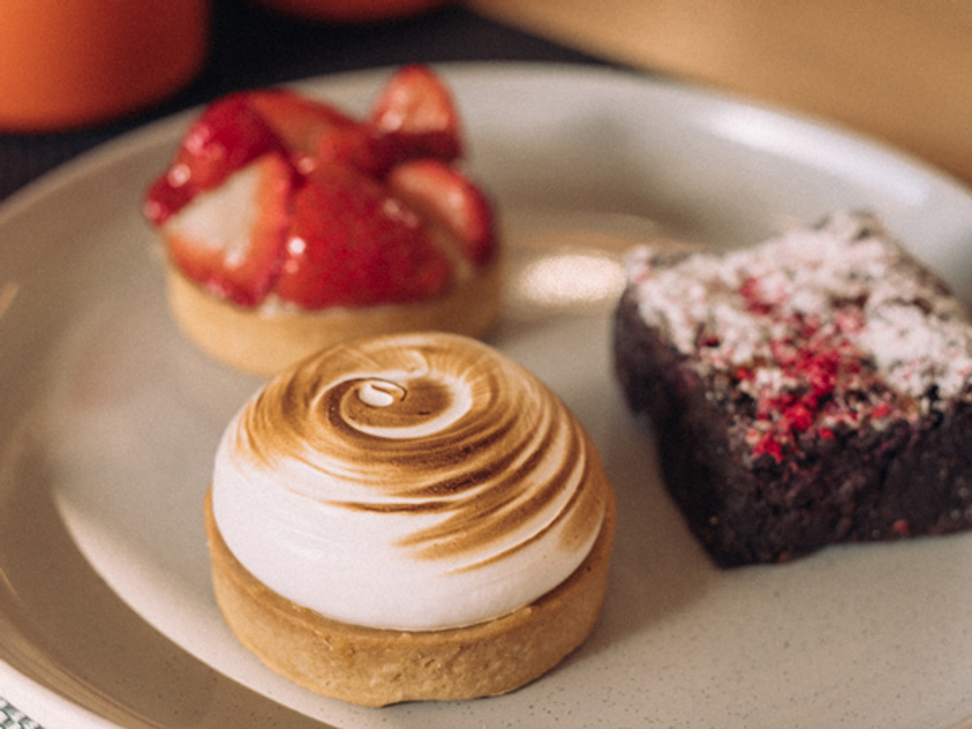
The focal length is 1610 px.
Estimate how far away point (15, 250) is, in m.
0.385
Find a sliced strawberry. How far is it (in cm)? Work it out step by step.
Position in the image: (357, 245)
Endpoints: (292, 222), (451, 279)
Size in pixels = √((451 − 292)² + (279 − 222)²) = 169 px
Actual size ≈ 3.7 cm
Distance from the camera = focal length × actual size ÷ size in pixels = 1610 × 3.7 ÷ 169 = 35.2 cm
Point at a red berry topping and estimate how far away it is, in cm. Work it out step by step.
Position in the image: (323, 200)
Endpoints: (144, 206), (481, 193)
Size in pixels = √((481 − 144)² + (206 − 193)²) = 337 px
Actual size ≈ 7.7 cm
Distance from the camera = focal length × actual size ÷ size in pixels = 1610 × 7.7 ÷ 337 = 36.8 cm
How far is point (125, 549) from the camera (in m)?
0.325
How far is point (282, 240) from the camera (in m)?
0.355
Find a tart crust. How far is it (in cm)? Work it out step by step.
Position in the image: (410, 653)
Endpoints: (238, 637), (592, 627)
Size in pixels = √((592 − 238)² + (637 − 627)²) = 354 px
Actual size ≈ 6.4 cm
Distance from the camera = focal length × actual size ÷ size in pixels = 1610 × 6.4 ÷ 354 = 29.1 cm
